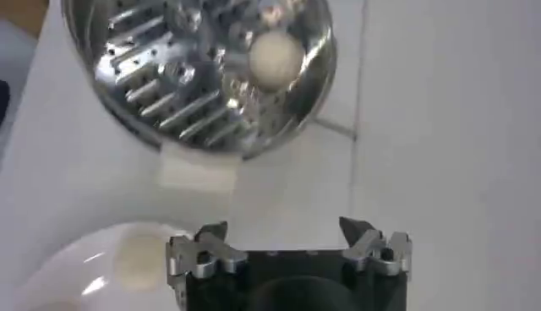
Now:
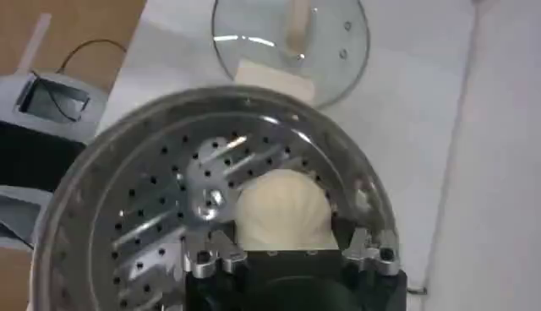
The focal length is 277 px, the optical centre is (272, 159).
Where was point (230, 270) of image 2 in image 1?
on the gripper
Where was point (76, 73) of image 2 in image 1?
out of view
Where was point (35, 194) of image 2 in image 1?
out of view
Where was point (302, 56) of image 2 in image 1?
out of view
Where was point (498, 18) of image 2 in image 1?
out of view
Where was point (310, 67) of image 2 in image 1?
out of view
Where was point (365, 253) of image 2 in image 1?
on the gripper
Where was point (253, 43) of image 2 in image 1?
out of view
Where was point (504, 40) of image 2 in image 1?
out of view
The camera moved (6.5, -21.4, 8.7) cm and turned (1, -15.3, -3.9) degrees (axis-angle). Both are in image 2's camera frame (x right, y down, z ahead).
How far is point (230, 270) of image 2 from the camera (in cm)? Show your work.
In image 1: it moves with the camera, so can't triangulate
Estimated depth ~ 12.2 cm
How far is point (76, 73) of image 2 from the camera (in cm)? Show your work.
In image 1: out of view, so can't triangulate
Estimated depth ~ 114.3 cm
